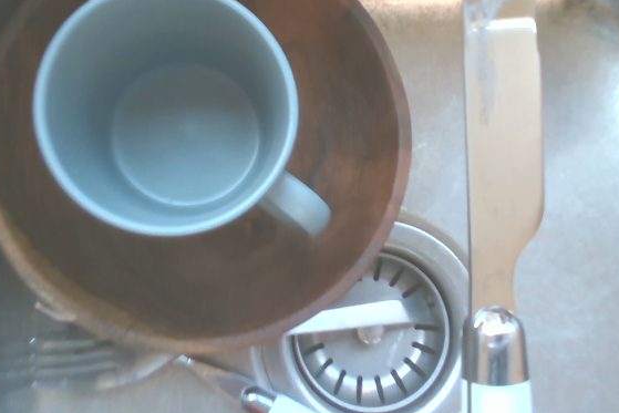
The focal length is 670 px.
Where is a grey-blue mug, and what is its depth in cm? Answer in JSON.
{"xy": [169, 110], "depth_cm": 29.4}
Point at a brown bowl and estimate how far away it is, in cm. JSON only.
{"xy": [347, 209], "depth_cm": 31.2}
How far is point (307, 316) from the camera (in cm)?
27.5
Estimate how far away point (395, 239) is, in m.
0.338
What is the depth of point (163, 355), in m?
0.315
